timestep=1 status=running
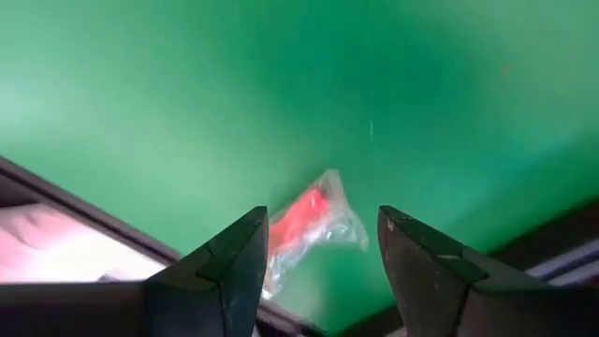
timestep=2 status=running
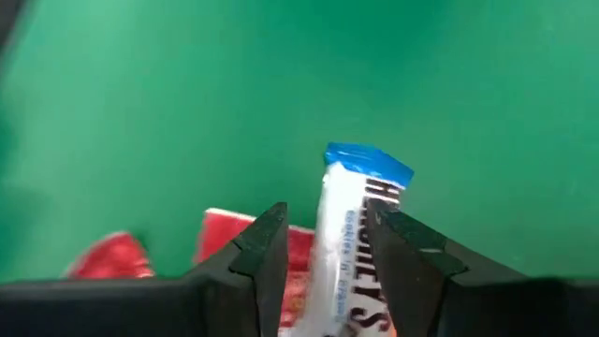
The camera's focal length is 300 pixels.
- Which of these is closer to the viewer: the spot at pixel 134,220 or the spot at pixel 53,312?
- the spot at pixel 53,312
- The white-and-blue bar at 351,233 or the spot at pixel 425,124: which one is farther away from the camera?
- the spot at pixel 425,124
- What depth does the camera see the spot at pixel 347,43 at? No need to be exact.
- roughly 6 inches
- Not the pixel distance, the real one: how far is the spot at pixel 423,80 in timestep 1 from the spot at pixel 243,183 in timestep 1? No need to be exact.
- roughly 4 inches
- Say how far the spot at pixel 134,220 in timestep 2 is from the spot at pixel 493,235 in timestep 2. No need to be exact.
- roughly 6 inches
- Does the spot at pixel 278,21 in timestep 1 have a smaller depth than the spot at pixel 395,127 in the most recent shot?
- yes
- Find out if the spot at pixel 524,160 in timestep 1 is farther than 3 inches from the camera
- yes
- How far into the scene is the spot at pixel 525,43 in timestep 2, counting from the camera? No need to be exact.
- roughly 6 inches
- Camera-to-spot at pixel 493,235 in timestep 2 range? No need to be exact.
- roughly 5 inches
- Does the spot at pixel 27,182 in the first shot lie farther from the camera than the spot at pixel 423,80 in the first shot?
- yes
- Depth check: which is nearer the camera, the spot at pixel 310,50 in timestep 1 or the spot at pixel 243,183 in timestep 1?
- the spot at pixel 310,50 in timestep 1
